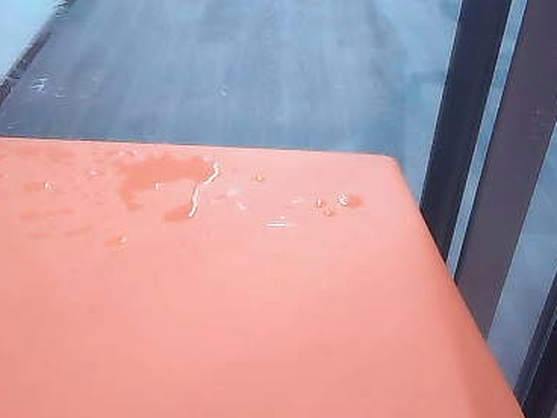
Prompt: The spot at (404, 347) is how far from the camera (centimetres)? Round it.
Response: about 36 cm

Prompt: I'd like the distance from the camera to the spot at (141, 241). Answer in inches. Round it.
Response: about 16 in

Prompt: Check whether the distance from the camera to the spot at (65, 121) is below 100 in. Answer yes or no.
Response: yes

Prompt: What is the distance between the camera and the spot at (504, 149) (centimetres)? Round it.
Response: about 47 cm

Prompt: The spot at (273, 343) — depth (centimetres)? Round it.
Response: about 35 cm

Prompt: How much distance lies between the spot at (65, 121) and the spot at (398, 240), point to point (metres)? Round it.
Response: about 1.68 m

